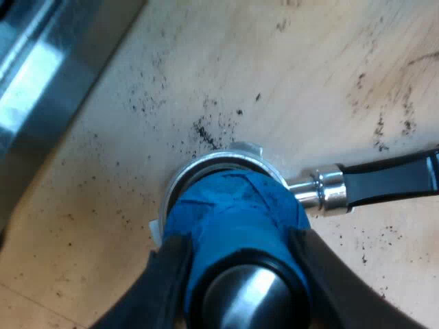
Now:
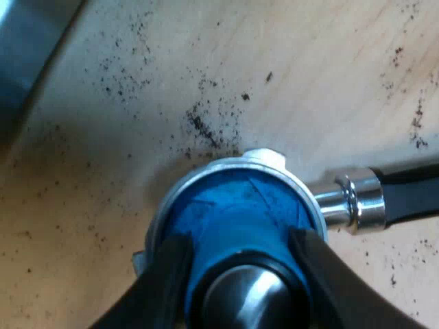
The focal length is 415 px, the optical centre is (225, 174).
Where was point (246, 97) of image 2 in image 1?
[240, 112]
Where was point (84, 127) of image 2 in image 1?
[116, 135]
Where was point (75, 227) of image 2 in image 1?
[107, 212]
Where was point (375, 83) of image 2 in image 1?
[343, 102]
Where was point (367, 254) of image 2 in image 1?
[341, 237]
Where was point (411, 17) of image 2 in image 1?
[371, 51]
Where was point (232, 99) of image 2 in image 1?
[229, 113]
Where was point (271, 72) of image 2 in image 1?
[259, 94]
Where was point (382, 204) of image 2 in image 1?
[344, 190]
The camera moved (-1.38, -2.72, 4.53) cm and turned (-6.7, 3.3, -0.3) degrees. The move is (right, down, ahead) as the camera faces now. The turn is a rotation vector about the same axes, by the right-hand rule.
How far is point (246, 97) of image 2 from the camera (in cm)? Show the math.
Same point in image 1: (240, 112)
Lens distortion: small
Corrected for the turn = (240, 112) rotated by (6.7, -3.3, 0.3) degrees = (217, 61)
Disparity in y = 61 - 97 = -36 px
Pixels from centre = 61 - 174 = -113 px
Depth = (focal length × move down - pixels from centre × move ahead) / disparity = (415 × (-2.72) - (-113) × 4.53) / (-36) = (-1128.8 - (-511.89)) / (-36) = -616.91 / (-36) = 17.1 cm
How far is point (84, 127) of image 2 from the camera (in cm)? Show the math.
Same point in image 1: (116, 135)
Lens distortion: small
Corrected for the turn = (116, 135) rotated by (6.7, -3.3, 0.3) degrees = (88, 83)
Disparity in y = 83 - 127 = -44 px
Pixels from centre = 83 - 174 = -91 px
Depth = (focal length × move down - pixels from centre × move ahead) / disparity = (415 × (-2.72) - (-91) × 4.53) / (-44) = (-1128.8 - (-412.23)) / (-44) = -716.57 / (-44) = 16.3 cm
